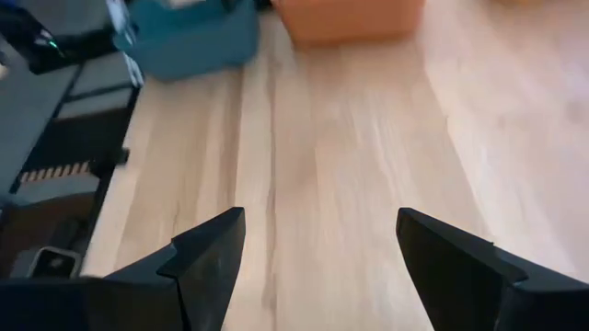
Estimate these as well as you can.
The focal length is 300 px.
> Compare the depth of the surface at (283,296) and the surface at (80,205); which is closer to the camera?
the surface at (283,296)
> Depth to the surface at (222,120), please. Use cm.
approximately 39.8 cm
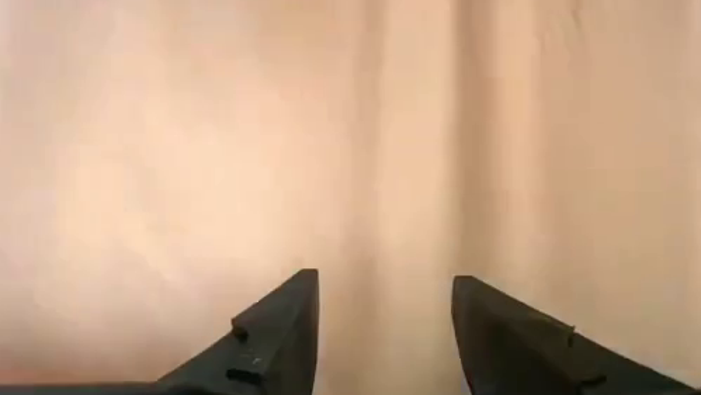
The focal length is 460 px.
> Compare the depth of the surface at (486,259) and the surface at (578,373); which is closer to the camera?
the surface at (578,373)
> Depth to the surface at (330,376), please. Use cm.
approximately 20.7 cm
